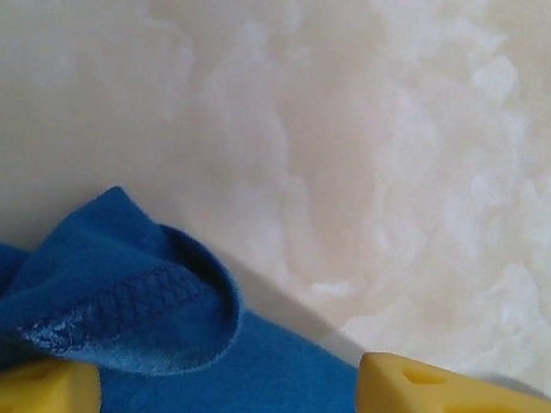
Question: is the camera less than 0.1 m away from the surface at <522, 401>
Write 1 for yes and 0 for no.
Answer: 1

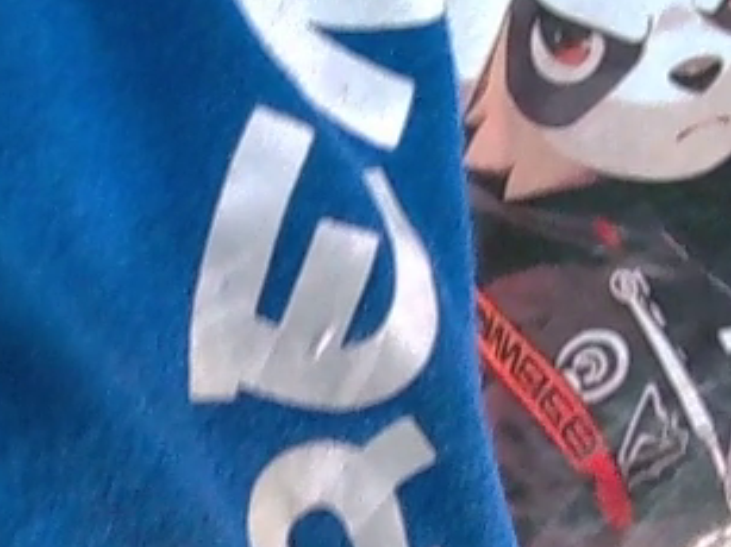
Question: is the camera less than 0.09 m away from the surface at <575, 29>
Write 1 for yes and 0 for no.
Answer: 0

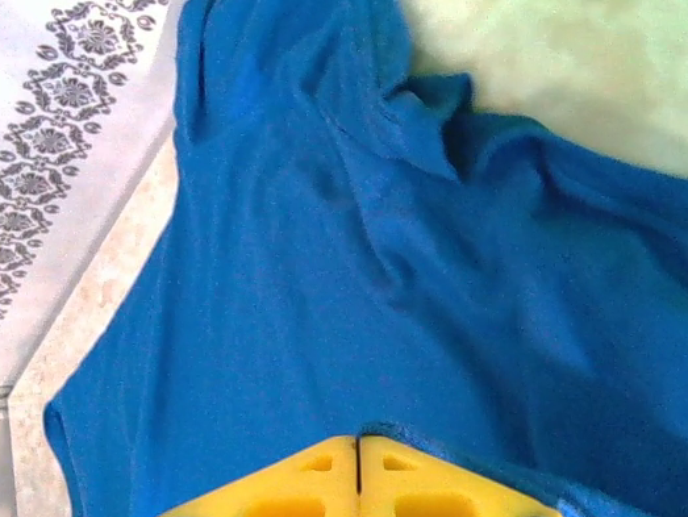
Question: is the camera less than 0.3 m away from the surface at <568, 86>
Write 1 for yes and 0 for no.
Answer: 1

